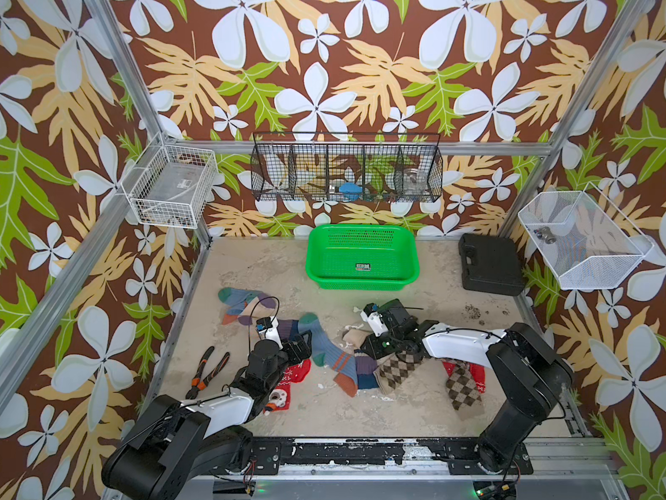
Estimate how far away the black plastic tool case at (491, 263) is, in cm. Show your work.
Endpoints: (461, 263), (521, 263)
Actual size ≈ 20.5 cm
Apparent size = 521 - 461 = 60 px
Focal length ≈ 310 px
Depth = focal length · actual size / apparent size = 310 · 20.5 / 60 = 105.9 cm
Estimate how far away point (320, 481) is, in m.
0.73
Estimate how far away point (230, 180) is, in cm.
106.5
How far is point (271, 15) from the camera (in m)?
0.71
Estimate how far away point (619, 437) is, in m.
0.73
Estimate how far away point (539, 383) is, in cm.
47.5
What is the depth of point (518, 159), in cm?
100.0
